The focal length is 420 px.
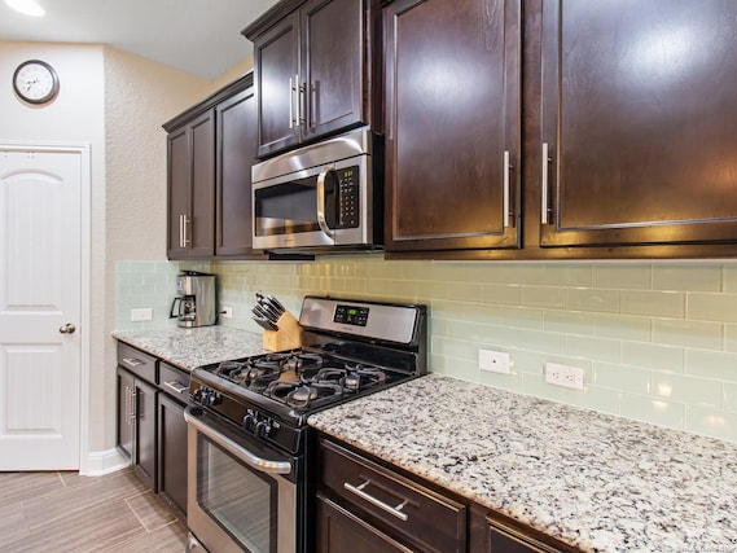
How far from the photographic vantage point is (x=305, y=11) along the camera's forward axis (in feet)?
5.52

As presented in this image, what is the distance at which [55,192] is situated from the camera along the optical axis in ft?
8.92

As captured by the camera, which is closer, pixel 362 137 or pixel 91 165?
pixel 362 137

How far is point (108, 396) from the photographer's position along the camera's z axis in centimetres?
281

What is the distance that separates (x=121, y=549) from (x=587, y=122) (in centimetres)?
262

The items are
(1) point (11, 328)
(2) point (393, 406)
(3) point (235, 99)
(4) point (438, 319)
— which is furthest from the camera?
(1) point (11, 328)

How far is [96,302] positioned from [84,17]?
1699 mm

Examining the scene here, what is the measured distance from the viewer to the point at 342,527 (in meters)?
1.17

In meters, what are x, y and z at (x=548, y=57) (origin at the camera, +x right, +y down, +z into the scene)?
(0.45, -0.55, 1.05)

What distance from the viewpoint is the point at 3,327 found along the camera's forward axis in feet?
8.84

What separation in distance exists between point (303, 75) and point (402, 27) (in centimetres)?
47

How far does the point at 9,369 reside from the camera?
107 inches

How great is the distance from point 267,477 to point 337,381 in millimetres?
405

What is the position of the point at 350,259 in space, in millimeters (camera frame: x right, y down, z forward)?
(-90, -84, 2098)

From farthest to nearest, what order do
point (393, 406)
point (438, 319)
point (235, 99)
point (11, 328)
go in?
point (11, 328) → point (235, 99) → point (438, 319) → point (393, 406)

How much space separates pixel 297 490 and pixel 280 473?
2.8 inches

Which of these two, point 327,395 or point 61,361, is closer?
point 327,395

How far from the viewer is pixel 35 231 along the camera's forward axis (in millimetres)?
2707

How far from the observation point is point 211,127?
2.48 metres

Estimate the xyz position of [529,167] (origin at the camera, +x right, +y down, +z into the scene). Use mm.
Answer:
(422, -285, 1091)

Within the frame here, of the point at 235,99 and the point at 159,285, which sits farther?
the point at 159,285

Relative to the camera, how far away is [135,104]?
289 centimetres

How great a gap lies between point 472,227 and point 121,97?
9.03 feet
